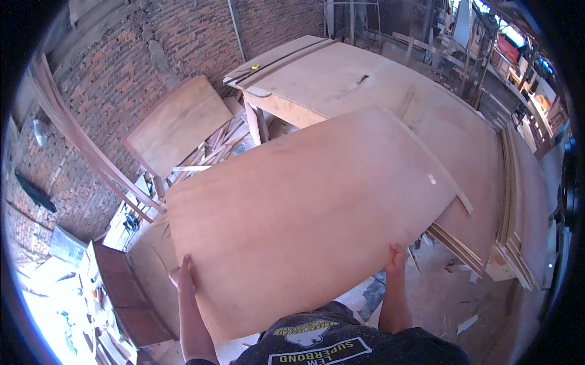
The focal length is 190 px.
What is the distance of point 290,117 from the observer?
49.93 inches

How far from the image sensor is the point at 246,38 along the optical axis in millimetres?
1970

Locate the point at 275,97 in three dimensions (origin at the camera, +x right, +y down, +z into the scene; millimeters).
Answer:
(-105, -601, 1199)

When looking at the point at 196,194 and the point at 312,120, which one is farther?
the point at 312,120

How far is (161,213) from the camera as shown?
1.69m

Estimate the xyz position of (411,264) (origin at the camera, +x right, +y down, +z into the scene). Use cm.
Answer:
(101.1, 67.4, 122.1)

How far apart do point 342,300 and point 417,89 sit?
1.70 meters

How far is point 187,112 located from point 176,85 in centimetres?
38.8

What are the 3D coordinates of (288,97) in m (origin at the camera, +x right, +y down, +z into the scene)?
(-0.010, -0.559, 1.115)

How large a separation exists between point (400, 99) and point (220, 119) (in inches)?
76.05

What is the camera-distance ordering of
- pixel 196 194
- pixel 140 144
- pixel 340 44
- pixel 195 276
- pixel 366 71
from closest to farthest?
pixel 195 276
pixel 196 194
pixel 366 71
pixel 340 44
pixel 140 144

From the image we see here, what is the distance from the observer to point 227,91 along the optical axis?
2321 mm

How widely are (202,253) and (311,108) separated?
943 mm

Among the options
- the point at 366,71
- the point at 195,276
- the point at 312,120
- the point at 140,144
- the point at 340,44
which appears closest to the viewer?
the point at 195,276

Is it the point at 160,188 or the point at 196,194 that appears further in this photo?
the point at 160,188

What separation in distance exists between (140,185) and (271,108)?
1.94 metres

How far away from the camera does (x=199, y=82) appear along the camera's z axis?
1.84m

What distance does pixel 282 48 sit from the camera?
151.2cm

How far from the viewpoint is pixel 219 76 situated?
2.13 meters

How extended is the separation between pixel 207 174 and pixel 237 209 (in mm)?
195

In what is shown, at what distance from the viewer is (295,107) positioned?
113.9cm

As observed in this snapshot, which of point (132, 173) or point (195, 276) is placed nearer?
point (195, 276)

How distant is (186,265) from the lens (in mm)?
513
